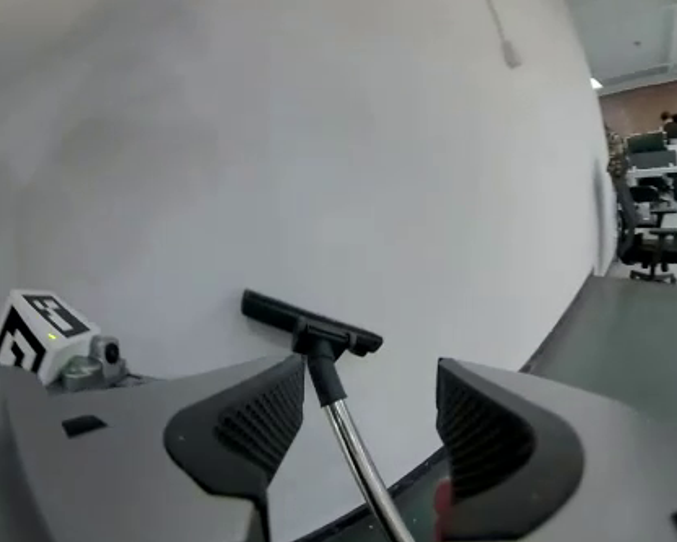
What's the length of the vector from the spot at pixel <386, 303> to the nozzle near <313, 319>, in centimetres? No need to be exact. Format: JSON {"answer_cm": 22}
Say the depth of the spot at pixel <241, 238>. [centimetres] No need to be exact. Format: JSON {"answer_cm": 41}
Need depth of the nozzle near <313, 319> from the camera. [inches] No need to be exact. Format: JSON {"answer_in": 15}
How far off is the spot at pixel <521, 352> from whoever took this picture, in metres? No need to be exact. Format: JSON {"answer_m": 0.83}
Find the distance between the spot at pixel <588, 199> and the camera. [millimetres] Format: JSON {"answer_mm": 1054}
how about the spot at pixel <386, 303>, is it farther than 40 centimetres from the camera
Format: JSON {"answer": true}
